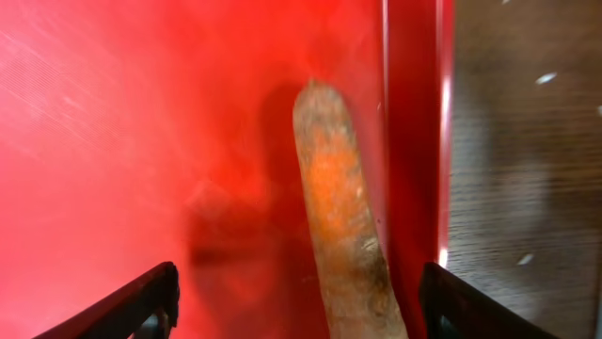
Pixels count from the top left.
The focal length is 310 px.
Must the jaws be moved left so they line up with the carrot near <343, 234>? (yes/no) No.
